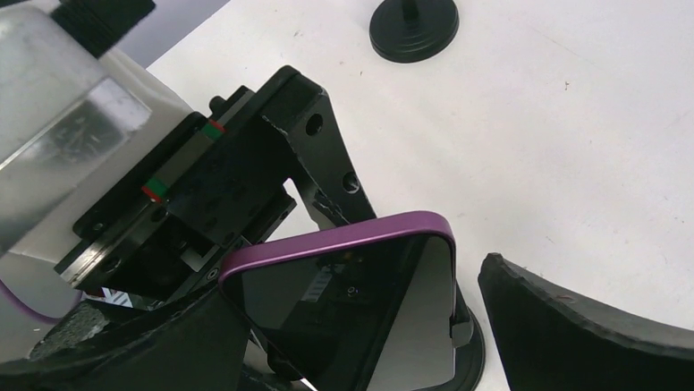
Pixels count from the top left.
**teleop check: sideways distance from claw to the round-based black stand near [413, 24]?**
My estimate is 65 mm right.

**Along the gripper's forward direction, how far do the fingertips have left to the round-based black stand near [413, 24]?**
About 401 mm.

**Compute the lateral displacement of the phone from the center of the fingertips.**
5 mm left, more or less.

